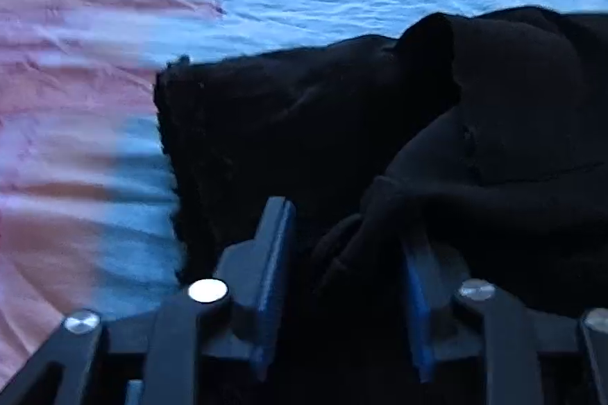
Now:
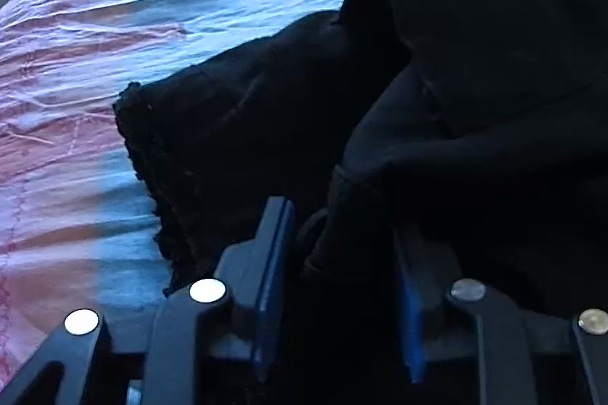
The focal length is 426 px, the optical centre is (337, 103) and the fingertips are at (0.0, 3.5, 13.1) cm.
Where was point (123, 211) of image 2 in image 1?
[138, 180]
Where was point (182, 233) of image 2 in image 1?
[203, 216]
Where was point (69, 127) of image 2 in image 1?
[91, 77]
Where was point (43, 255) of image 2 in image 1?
[45, 205]
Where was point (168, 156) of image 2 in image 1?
[206, 136]
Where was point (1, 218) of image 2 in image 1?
[4, 154]
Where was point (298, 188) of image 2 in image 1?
[325, 194]
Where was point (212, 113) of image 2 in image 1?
[262, 108]
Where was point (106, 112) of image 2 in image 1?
[134, 74]
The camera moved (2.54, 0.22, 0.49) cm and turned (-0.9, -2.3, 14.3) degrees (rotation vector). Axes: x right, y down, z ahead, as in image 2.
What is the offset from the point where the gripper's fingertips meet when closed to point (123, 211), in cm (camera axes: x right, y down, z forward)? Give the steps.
In image 1: (138, 180)
Lens distortion: too large to triangulate
Estimated depth ~ 16.4 cm
Right of the camera ~ -9.3 cm
Down from the camera ~ 4.7 cm
Offset = (right, down, depth) - fingertips = (-9.3, 4.7, 16.4) - (0.0, 3.5, 13.1) = (-9.3, 1.2, 3.3) cm
Between the fingers? no
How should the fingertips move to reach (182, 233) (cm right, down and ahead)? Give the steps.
In image 1: (203, 216)
Lens distortion: too large to triangulate
Estimated depth ~ 13.9 cm
Right of the camera ~ -5.5 cm
Down from the camera ~ 4.6 cm
Offset = (right, down, depth) - fingertips = (-5.5, 4.6, 13.9) - (0.0, 3.5, 13.1) = (-5.5, 1.1, 0.8) cm
Between the fingers? no
